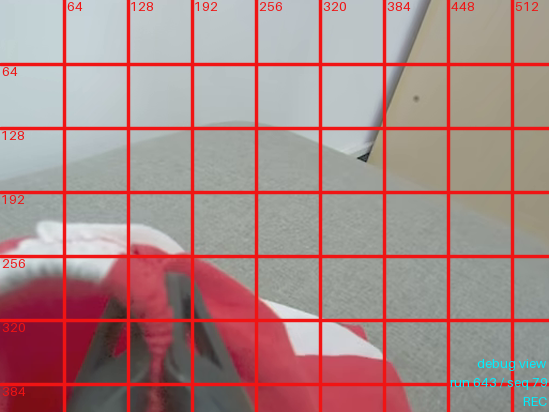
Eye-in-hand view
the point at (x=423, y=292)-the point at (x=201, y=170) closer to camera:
the point at (x=423, y=292)
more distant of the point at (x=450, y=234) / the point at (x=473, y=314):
the point at (x=450, y=234)
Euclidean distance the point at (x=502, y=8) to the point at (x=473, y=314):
87.7 cm
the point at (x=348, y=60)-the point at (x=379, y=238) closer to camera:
the point at (x=379, y=238)
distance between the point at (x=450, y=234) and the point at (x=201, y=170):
21.5 cm
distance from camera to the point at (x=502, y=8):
110.0 cm
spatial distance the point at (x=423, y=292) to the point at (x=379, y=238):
6.8 cm
